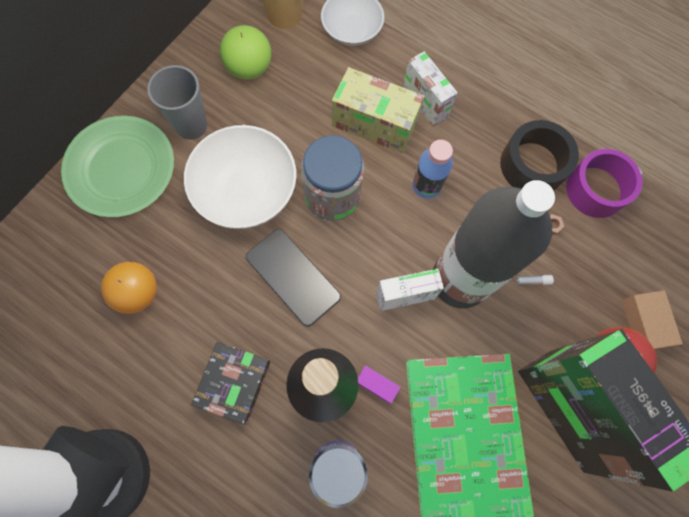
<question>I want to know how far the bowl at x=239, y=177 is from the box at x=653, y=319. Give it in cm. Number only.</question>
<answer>63</answer>
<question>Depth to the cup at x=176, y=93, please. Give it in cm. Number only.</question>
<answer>82</answer>
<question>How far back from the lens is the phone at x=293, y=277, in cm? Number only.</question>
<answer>78</answer>
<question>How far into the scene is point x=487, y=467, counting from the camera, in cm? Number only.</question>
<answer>71</answer>
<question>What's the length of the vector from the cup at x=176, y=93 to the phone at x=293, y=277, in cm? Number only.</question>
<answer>33</answer>
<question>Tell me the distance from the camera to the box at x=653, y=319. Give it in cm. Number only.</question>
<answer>75</answer>
